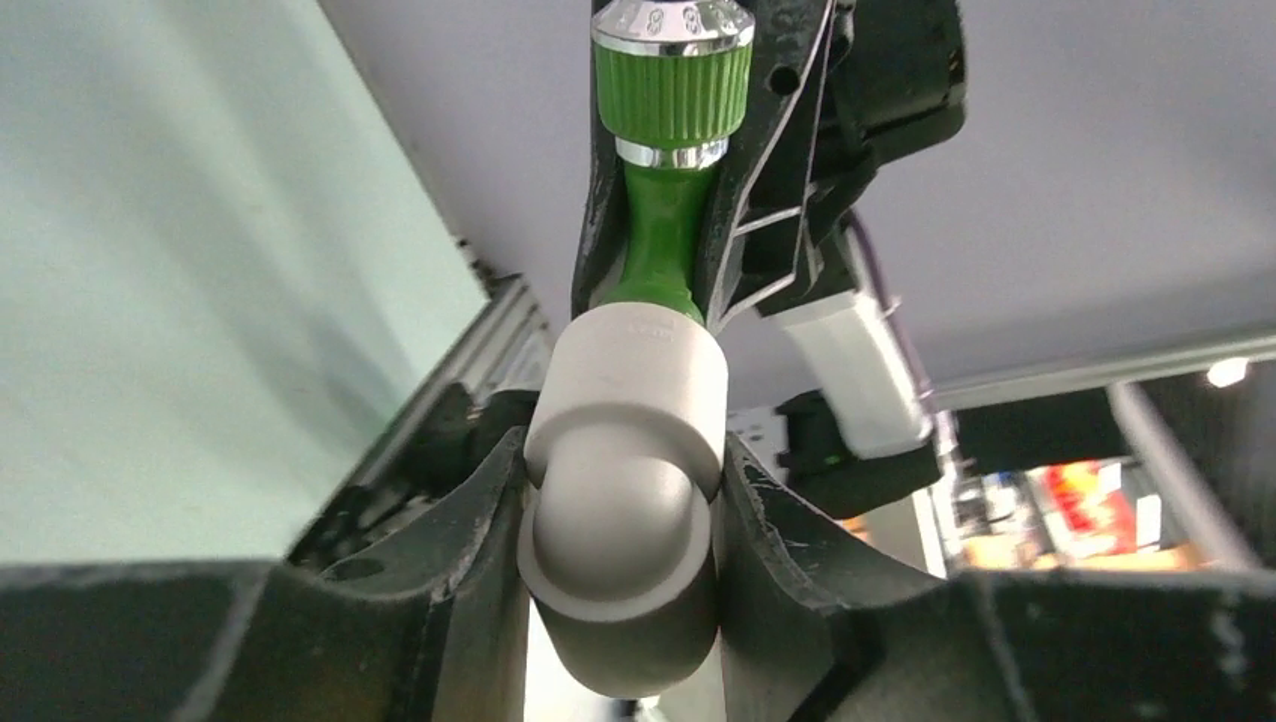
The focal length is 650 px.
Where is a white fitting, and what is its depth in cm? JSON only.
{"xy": [626, 435], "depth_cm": 10.9}
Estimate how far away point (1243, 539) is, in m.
3.590
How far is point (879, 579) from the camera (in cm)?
6.9
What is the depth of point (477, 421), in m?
0.597
